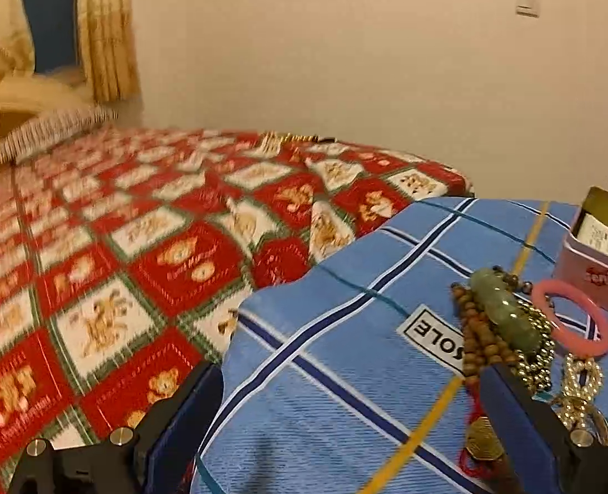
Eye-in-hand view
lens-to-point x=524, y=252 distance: 26.6 centimeters.
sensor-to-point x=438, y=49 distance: 111.9 centimeters.
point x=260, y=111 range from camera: 182.8 centimeters.
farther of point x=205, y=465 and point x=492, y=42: Point x=492, y=42.
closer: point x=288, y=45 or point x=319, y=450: Point x=319, y=450.
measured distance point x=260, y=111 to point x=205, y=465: 191.2 centimeters.
